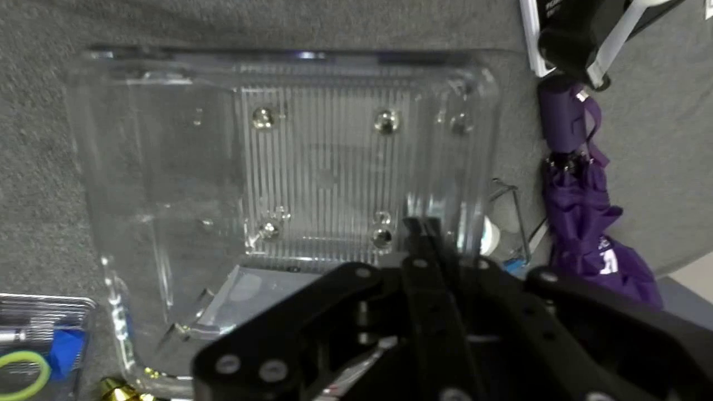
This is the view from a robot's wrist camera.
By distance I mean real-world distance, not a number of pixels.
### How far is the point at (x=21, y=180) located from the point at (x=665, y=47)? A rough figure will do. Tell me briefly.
Around 63 centimetres, point to point.

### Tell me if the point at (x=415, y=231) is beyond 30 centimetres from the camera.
Nope.

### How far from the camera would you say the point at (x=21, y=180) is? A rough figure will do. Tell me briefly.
Looks like 29 centimetres.

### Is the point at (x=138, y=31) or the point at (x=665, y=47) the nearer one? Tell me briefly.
That's the point at (x=138, y=31).

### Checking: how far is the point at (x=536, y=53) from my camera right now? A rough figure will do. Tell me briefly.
That's 38 centimetres.

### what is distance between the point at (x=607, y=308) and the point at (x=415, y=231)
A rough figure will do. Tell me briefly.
That's roughly 7 centimetres.

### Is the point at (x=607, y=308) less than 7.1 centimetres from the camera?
Nope.

